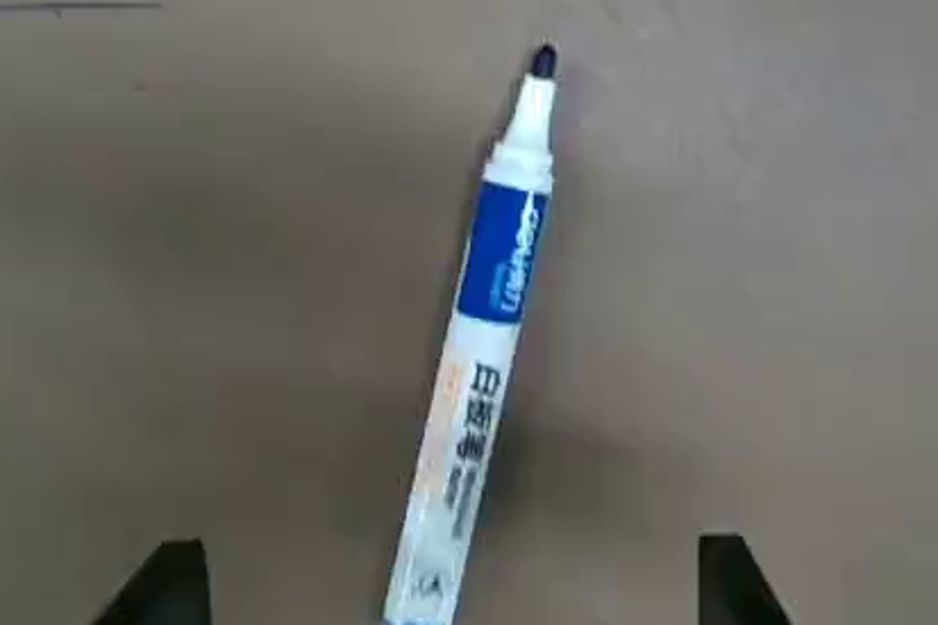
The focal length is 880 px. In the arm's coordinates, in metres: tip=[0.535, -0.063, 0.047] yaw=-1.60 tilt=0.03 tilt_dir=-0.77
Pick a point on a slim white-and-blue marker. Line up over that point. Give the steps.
Slim white-and-blue marker: at (469, 373)
Going straight down, the gripper lands at: (467, 483)
Gap right in the image ≈ 0.000 m
Gap up in the image ≈ 0.023 m
Image right, in the arm's axes = (cos(yaw), sin(yaw)) = (cos(-1.60), sin(-1.60)) = (-0.029, -1.000)
Image up, in the arm's axes = (-sin(yaw), cos(yaw)) = (1.000, -0.029)
Move = gap right × image right + gap up × image up = 0.000 × (-0.029, -1.000) + 0.023 × (1.000, -0.029) = (0.023, -0.001) m
New position = tip + move = (0.535, -0.063) + (0.023, -0.001) = (0.558, -0.064) m
Length of the move = √(0.023² + (-0.001)²) = 0.023 m
Already lined up (within 0.02 m)? 0.023 ≥ 0.02, so no
